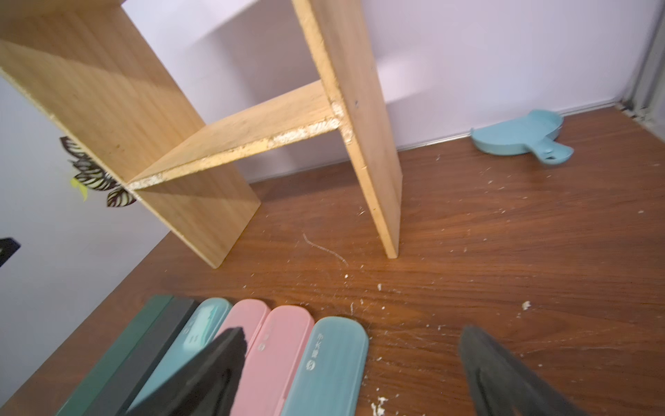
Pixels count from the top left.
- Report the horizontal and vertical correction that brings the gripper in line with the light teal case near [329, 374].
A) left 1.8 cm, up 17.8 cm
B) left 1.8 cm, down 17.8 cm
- B
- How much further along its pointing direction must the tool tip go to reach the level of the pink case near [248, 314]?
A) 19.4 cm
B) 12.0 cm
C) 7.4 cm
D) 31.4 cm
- A
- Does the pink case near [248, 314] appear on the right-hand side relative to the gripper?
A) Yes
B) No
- B
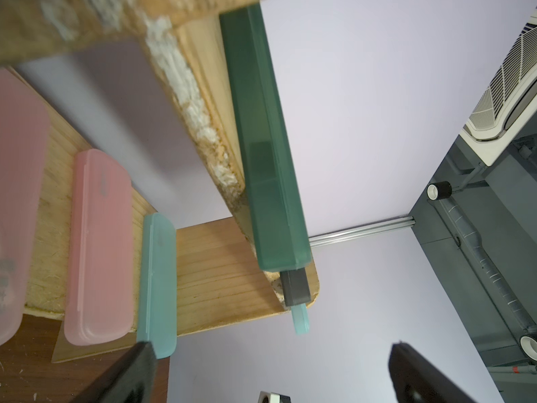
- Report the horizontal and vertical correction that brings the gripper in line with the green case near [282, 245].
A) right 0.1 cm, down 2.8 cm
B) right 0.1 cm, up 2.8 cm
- B
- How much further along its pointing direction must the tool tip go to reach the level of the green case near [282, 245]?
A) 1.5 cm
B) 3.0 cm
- B
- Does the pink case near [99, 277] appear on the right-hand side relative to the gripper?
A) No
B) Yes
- A
